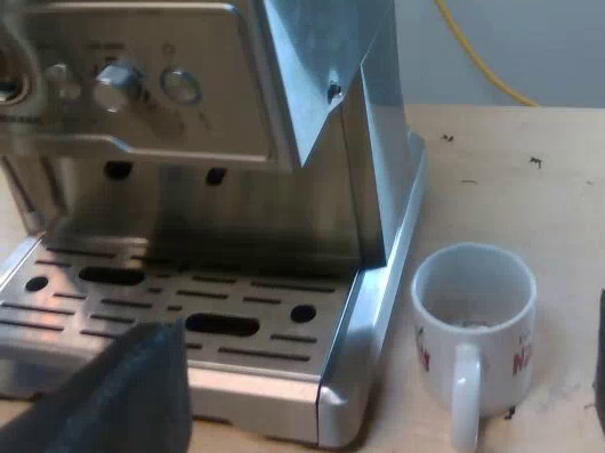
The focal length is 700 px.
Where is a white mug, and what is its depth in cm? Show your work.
Pixel: (473, 306)
Endpoints: (417, 346), (532, 346)
Size in the image = 532 − 417 = 115 px
Physical size ≈ 7.6 cm
Depth = focal length × physical size ÷ size in the image = 700 × 7.6 ÷ 115 = 46.3 cm
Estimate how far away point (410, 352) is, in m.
0.539
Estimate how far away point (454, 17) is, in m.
1.331
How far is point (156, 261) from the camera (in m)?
0.563
